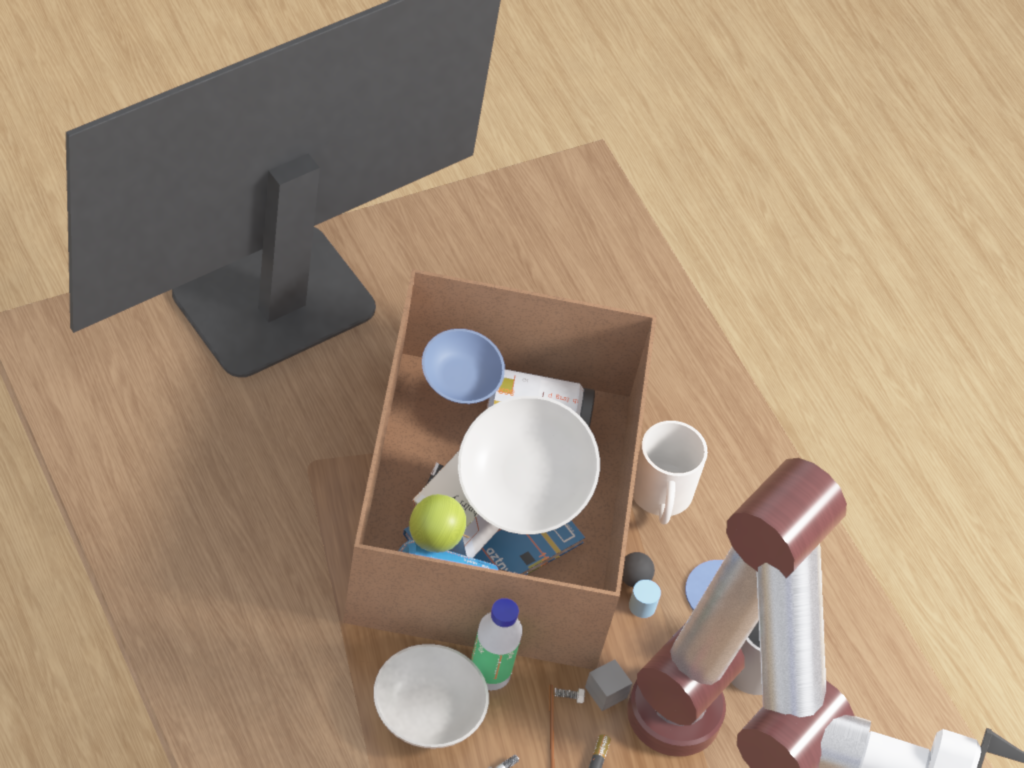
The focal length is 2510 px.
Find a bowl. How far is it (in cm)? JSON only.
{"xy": [431, 696], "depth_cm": 287.7}
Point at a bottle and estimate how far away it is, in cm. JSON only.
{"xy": [498, 643], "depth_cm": 281.3}
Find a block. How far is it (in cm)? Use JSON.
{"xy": [608, 685], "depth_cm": 287.9}
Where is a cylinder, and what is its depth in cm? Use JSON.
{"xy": [644, 598], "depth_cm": 295.5}
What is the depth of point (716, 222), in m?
4.533
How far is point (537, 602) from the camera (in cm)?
282.7
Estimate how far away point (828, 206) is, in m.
4.590
